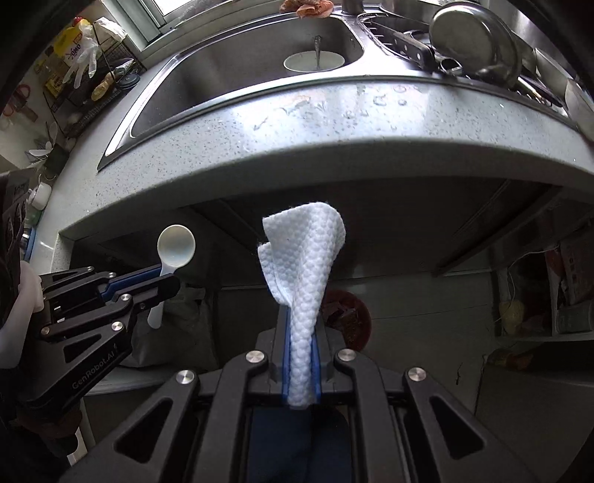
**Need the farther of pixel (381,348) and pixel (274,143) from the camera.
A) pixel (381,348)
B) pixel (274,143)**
A

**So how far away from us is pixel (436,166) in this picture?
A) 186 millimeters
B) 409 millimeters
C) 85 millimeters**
A

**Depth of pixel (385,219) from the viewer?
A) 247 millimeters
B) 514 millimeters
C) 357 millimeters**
C

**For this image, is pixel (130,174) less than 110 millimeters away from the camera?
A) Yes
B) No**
B

